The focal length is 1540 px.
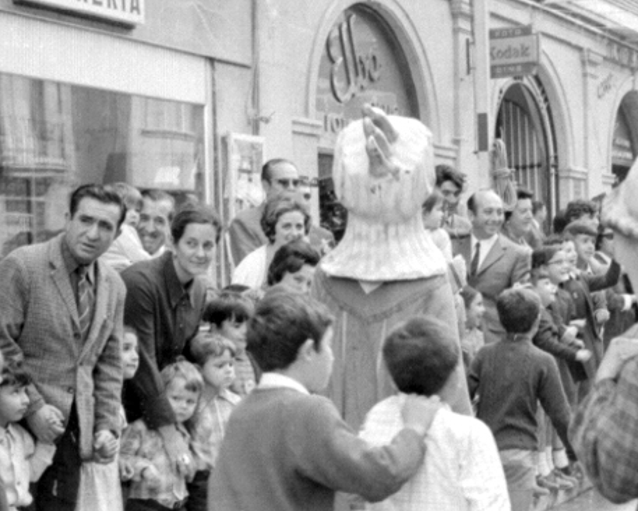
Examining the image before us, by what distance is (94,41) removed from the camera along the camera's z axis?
10.2 metres

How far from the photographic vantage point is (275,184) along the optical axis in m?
7.96

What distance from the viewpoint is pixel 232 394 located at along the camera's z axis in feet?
20.7

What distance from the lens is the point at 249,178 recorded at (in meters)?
11.9

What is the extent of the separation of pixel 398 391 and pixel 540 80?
1543 cm

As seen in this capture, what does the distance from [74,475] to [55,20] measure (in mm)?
4895

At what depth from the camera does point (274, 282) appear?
20.9 ft

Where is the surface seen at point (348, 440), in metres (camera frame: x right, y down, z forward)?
(0.07, 0.44, 3.70)

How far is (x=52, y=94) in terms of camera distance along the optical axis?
9.87 meters

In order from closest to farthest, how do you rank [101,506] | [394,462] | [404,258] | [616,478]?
[616,478], [394,462], [404,258], [101,506]

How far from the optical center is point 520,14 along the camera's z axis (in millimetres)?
18168

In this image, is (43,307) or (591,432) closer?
(591,432)

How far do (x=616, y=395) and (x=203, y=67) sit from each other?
28.4 feet

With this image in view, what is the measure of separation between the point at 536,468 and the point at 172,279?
9.29 ft

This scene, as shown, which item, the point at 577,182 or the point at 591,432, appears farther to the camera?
the point at 577,182

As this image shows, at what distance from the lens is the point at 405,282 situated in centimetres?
472

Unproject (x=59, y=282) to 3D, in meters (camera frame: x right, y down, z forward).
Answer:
(-0.90, 0.09, 5.39)

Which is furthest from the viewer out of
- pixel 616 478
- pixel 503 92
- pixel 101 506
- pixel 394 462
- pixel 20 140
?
pixel 503 92

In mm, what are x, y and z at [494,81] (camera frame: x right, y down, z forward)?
(1974, -1949, 17328)

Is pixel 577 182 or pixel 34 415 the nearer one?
pixel 34 415

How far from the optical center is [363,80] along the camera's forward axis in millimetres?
14616

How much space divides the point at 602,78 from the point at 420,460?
1788 centimetres

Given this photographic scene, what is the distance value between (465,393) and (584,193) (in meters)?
16.1
